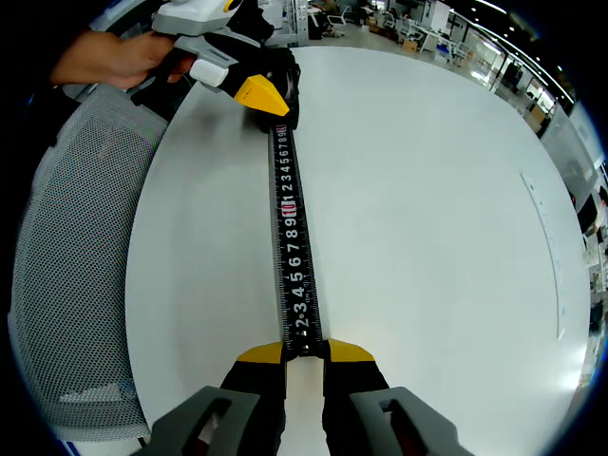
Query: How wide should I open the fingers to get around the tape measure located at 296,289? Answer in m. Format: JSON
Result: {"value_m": 0.02}
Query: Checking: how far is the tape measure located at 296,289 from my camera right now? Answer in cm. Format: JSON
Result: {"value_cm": 12}
